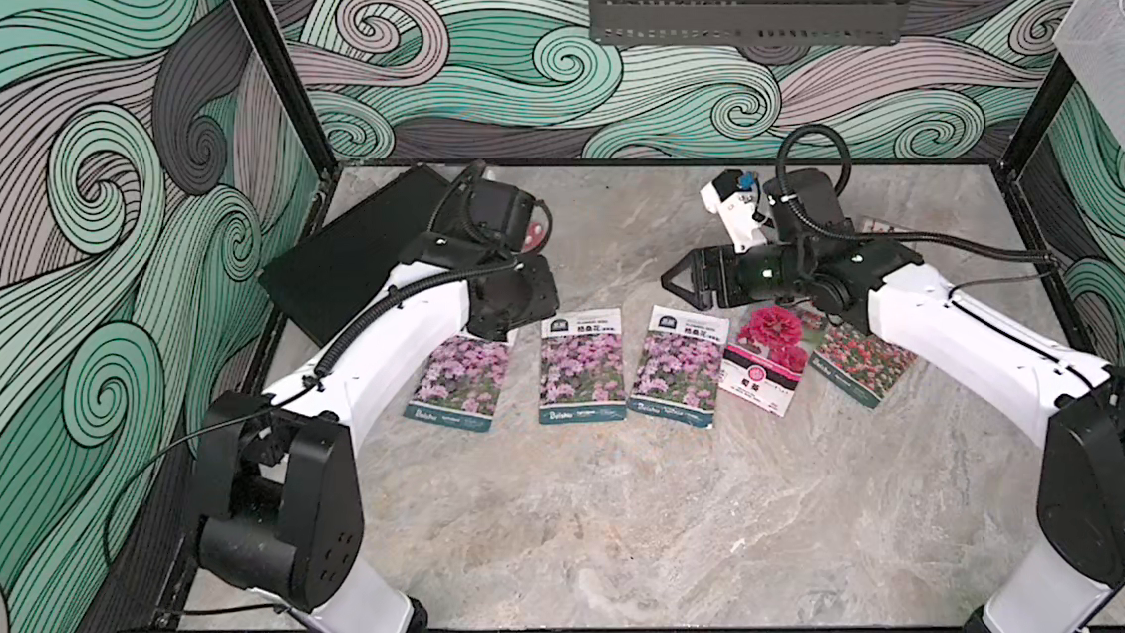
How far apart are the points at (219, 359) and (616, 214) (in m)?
0.59
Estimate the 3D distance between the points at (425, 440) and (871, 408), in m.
0.58
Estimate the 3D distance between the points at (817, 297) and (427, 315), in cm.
34.1
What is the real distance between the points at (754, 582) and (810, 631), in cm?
7.5
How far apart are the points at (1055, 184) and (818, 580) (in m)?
0.74
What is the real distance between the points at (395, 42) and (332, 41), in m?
0.09
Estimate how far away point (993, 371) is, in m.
0.52
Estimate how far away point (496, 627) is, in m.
0.79
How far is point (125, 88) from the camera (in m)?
0.80
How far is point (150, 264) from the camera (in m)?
0.83
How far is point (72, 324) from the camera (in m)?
0.72
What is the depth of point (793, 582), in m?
0.81
